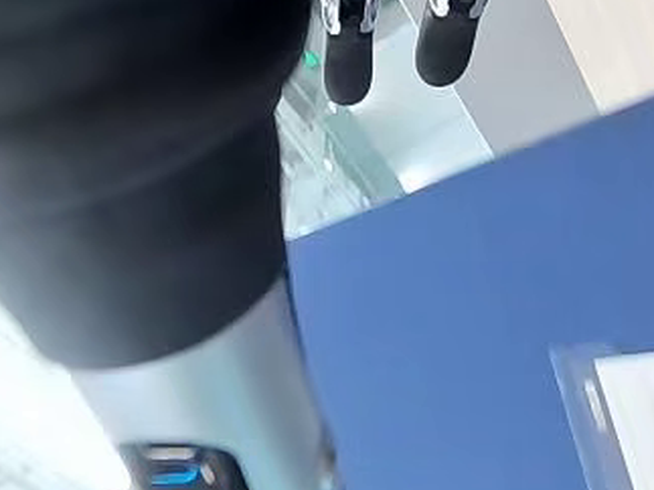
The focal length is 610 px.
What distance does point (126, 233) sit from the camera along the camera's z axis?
2.44 inches

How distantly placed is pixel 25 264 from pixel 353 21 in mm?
150

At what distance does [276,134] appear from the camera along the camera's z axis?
70 millimetres

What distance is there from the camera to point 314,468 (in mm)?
89

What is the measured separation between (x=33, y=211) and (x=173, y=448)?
0.116ft

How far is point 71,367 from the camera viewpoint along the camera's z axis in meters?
0.070

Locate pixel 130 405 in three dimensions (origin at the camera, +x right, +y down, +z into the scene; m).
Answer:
(-0.024, 0.019, 0.073)

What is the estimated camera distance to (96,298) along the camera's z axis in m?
0.064

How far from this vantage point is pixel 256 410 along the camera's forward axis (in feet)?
0.267

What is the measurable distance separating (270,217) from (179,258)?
0.014 metres

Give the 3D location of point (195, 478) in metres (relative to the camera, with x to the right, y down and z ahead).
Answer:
(-0.016, 0.029, 0.076)

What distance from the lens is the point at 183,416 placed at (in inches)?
2.96

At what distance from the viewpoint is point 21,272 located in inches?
2.37

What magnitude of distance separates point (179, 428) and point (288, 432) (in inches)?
0.66

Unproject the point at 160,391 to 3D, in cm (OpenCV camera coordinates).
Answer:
(-2.0, 1.8, 7.4)

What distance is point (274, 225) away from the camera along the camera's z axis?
7.7 centimetres
